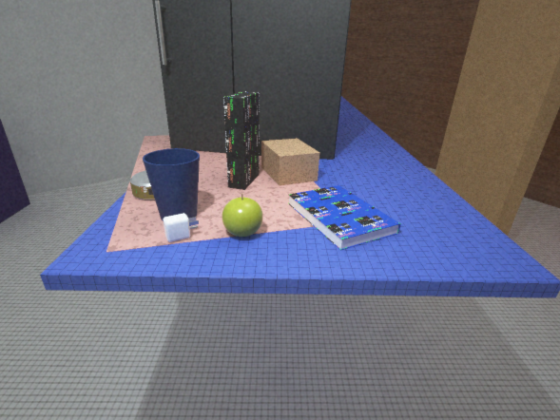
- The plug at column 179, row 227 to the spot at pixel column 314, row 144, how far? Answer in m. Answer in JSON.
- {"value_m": 0.486}
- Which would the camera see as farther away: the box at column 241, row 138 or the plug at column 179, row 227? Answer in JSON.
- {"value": "box"}
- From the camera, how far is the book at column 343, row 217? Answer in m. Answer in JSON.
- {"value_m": 0.541}
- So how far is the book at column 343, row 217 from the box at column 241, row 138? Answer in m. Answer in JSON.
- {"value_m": 0.250}
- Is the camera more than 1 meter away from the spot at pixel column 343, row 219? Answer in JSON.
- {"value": false}
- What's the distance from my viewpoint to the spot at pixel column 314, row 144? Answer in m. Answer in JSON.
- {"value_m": 0.858}
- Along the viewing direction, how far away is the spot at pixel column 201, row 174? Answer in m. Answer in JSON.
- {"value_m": 0.748}
